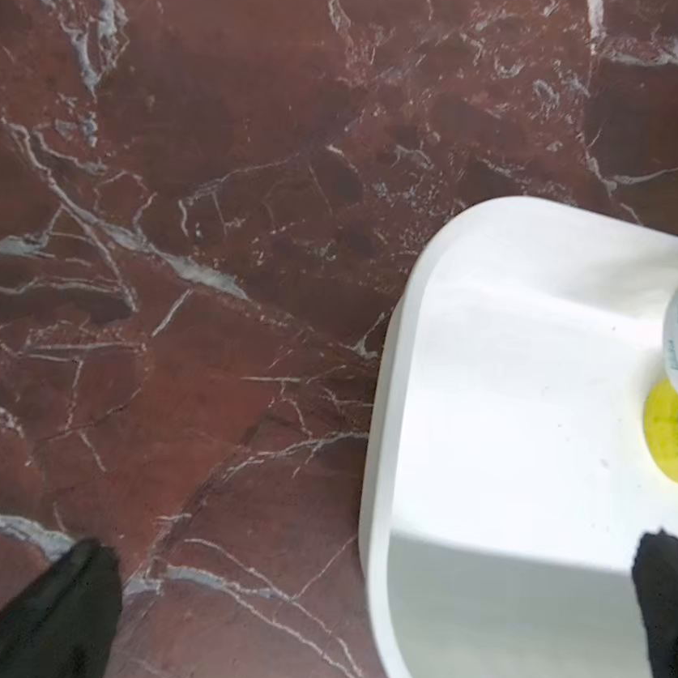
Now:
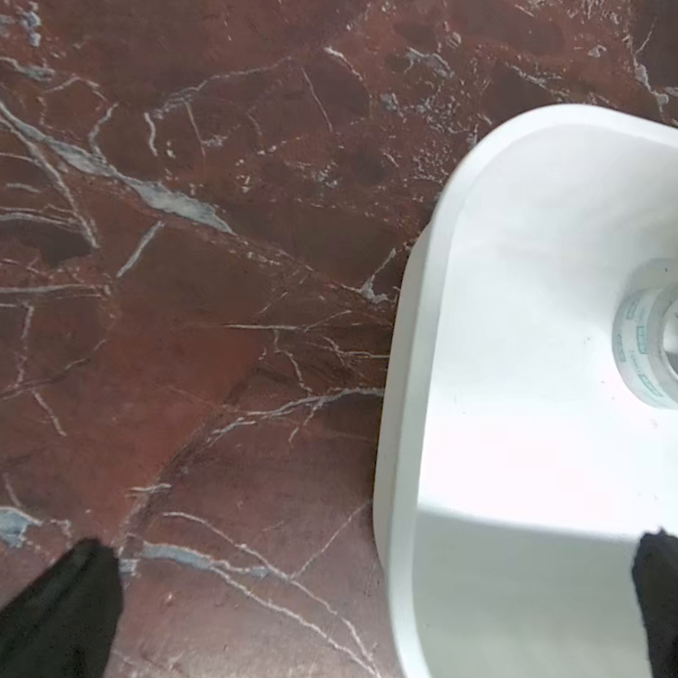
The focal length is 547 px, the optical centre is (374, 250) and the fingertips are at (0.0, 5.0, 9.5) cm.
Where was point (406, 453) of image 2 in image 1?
[383, 477]
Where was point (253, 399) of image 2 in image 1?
[263, 441]
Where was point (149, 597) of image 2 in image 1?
[171, 614]
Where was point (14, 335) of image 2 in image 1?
[66, 385]
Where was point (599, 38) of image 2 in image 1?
[556, 135]
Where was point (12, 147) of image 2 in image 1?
[71, 229]
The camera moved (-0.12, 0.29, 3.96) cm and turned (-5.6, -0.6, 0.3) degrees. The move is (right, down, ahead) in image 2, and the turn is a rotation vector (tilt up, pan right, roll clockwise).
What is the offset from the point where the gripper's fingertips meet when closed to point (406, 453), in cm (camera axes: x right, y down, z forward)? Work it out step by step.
Match in image 1: (383, 477)
Lens distortion: small, but non-square pixels can throw off triangulation
Depth by eye ≈ 13.2 cm
Right of the camera ≈ 0.8 cm
Down from the camera ≈ 4.6 cm
From the fingertips = (right, down, depth) - fingertips = (0.8, 4.6, 13.2) - (0.0, 5.0, 9.5) = (0.8, -0.4, 3.7) cm
Would the fingertips close on that exact spot? no
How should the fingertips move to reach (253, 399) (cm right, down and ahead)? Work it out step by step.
Match in image 1: (263, 441)
Lens distortion: small, but non-square pixels can throw off triangulation
Depth by eye ≈ 18.5 cm
Right of the camera ≈ -4.1 cm
Down from the camera ≈ 4.7 cm
From the fingertips = (right, down, depth) - fingertips = (-4.1, 4.7, 18.5) - (0.0, 5.0, 9.5) = (-4.1, -0.3, 9.0) cm
Would the fingertips close on that exact spot? no
